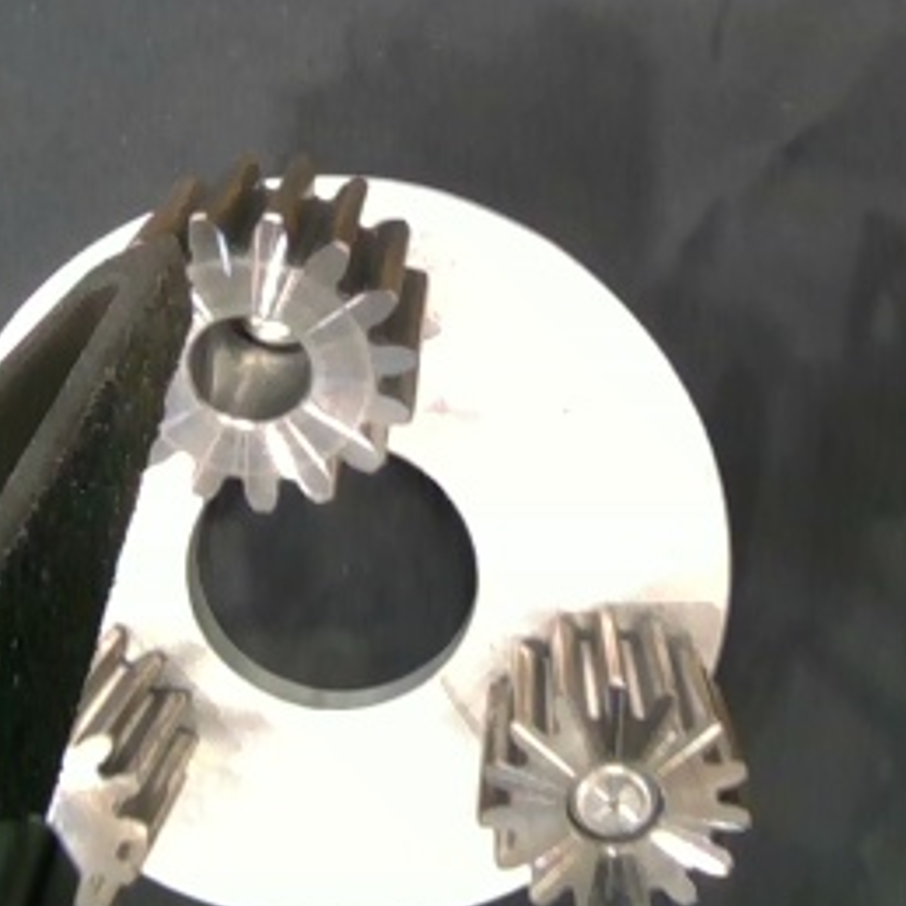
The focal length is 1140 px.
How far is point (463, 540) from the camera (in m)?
0.205
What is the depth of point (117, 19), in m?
0.186
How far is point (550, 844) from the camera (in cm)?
17.5
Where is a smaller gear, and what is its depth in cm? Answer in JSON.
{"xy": [292, 386], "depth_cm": 14.4}
